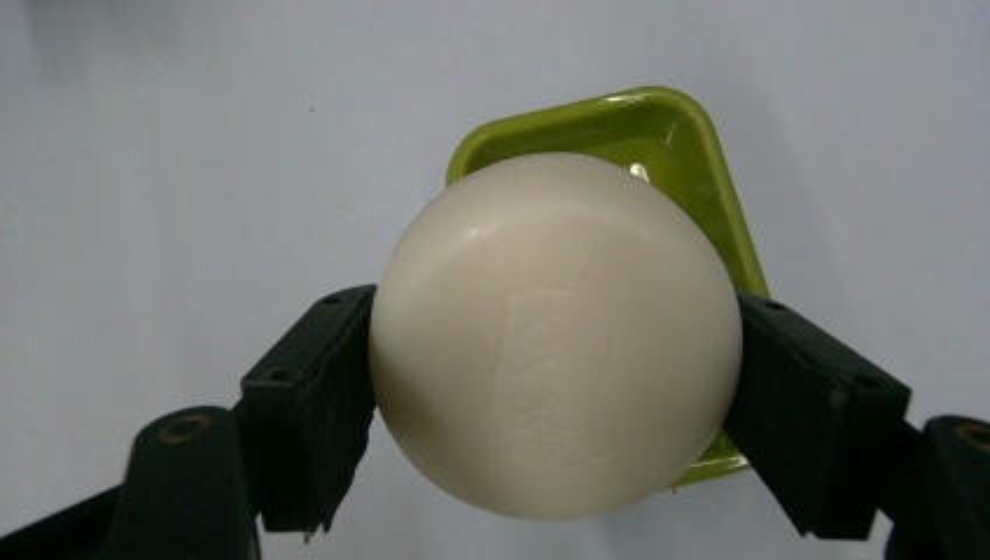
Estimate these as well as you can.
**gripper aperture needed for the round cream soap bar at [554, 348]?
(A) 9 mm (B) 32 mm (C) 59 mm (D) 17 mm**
(C) 59 mm

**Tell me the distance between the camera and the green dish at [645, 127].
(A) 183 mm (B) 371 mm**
(A) 183 mm

